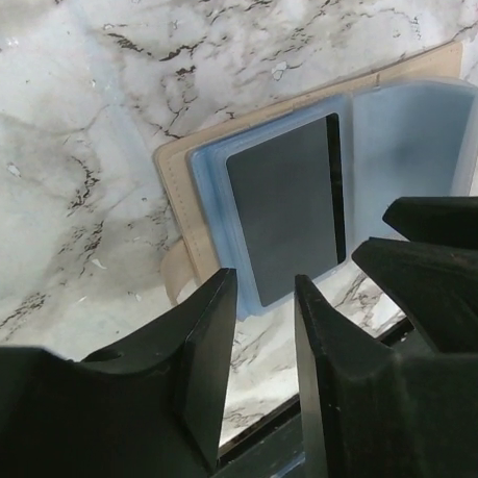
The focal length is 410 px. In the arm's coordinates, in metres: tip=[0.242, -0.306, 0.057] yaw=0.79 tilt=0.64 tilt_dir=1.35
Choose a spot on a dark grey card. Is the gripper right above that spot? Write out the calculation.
Dark grey card: at (286, 214)
Going straight down, the gripper lands at: (221, 242)
Offset right in the image ≈ 0.031 m
Offset up in the image ≈ 0.006 m
Image right, in the arm's axes = (cos(yaw), sin(yaw)) = (cos(0.79), sin(0.79)) = (0.704, 0.710)
Image up, in the arm's axes = (-sin(yaw), cos(yaw)) = (-0.710, 0.704)
Move = offset right × image right + offset up × image up = 0.031 × (0.704, 0.710) + 0.006 × (-0.710, 0.704) = (0.018, 0.026) m
New position = tip + move = (0.242, -0.306) + (0.018, 0.026) = (0.260, -0.280) m
Length of the move = √(0.018² + 0.026²) = 0.032 m
Lined up (within 0.02 m)? 0.032 ≥ 0.02, so no
